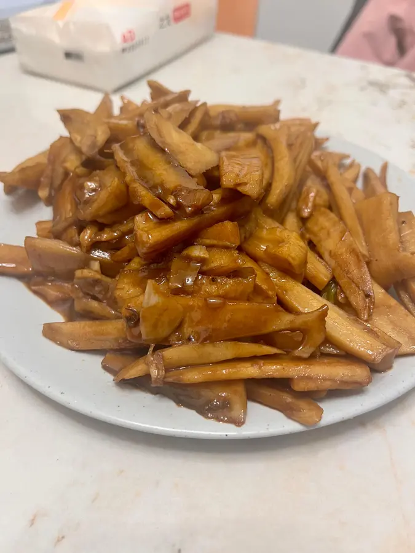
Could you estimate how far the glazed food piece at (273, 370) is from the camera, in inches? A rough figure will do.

12

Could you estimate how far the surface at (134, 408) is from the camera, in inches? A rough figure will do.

12

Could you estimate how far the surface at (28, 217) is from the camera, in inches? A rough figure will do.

16

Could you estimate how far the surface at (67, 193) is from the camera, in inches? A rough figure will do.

15

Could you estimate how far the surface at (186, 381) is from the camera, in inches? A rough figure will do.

12

